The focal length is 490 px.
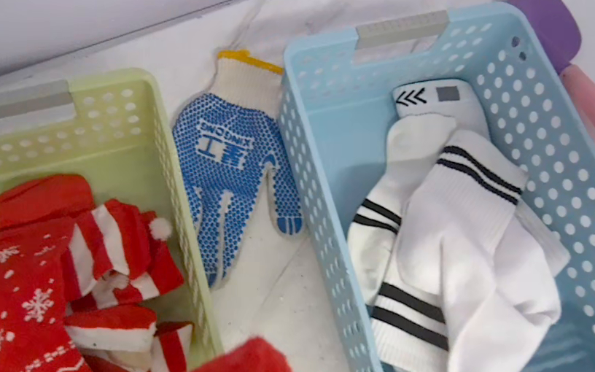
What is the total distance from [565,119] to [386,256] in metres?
0.171

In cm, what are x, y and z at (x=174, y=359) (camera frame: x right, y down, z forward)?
(-9.1, 12.0, 34.3)

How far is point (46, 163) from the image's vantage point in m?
0.399

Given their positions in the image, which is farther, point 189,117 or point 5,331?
point 189,117

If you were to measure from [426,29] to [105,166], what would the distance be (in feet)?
0.942

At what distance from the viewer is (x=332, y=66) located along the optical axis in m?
0.424

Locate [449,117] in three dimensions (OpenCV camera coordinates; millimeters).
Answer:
(132, -56, 477)

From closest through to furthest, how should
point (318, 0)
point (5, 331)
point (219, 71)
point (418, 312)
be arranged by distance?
point (5, 331), point (418, 312), point (219, 71), point (318, 0)

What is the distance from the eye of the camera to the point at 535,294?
0.377 m

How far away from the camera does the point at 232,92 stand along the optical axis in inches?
18.08

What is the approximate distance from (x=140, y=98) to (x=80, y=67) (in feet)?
0.383

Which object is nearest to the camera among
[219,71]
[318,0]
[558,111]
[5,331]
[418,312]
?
[5,331]

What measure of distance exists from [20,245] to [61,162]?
3.39 inches

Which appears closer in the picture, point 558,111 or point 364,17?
point 558,111

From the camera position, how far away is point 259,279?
0.402 metres

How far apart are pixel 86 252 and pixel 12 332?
7.8cm

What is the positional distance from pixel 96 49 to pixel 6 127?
0.522 feet

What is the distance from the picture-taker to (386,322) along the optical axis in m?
0.368

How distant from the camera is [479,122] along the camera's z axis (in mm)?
485

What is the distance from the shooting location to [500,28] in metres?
0.460

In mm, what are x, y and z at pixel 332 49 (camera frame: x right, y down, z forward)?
(23, -98, 404)

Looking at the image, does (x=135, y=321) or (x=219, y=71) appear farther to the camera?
(x=219, y=71)

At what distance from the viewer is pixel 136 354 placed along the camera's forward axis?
1.075 ft
